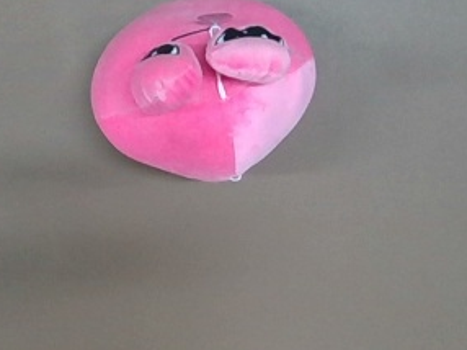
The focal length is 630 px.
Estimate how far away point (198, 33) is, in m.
0.466
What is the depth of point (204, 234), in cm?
62.7
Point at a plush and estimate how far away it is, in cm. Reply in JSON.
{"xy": [203, 85], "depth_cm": 44.6}
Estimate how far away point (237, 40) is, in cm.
42.9
